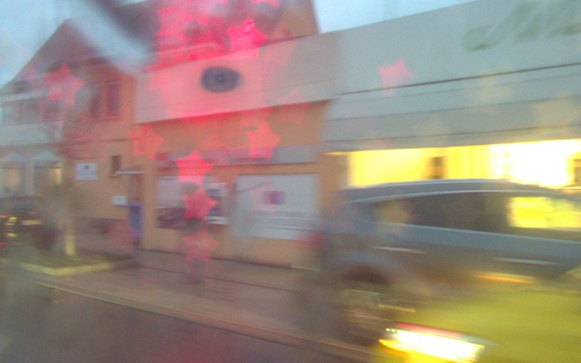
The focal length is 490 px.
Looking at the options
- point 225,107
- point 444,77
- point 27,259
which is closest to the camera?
point 444,77

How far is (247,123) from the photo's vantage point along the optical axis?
39.5 ft

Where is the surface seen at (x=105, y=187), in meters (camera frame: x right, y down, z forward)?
(-7.74, 0.24, 19.72)

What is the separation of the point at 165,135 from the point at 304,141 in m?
4.67

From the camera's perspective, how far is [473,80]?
29.1 feet

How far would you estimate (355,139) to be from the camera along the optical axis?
9.22 metres

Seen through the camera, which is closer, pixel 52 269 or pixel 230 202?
pixel 52 269

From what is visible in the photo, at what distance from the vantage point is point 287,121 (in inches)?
449

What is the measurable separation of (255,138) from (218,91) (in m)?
1.50

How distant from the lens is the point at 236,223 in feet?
39.9

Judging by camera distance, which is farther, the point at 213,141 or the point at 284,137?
the point at 213,141

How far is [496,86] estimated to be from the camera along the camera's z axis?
327 inches

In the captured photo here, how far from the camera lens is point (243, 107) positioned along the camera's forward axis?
11.9 m

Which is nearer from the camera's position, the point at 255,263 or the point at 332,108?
the point at 332,108

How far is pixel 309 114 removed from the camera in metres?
11.1

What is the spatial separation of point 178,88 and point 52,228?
4873mm

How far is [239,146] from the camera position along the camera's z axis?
1215 cm

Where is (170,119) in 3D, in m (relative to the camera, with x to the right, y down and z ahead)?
(-3.35, -1.69, 13.32)

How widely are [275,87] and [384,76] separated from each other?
2.58m

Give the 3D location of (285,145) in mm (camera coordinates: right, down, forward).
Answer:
(-152, -818, 11401)

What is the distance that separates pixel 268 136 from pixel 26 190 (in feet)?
51.1

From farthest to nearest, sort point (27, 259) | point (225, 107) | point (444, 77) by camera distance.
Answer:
1. point (225, 107)
2. point (27, 259)
3. point (444, 77)

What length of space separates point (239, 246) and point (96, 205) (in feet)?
34.3
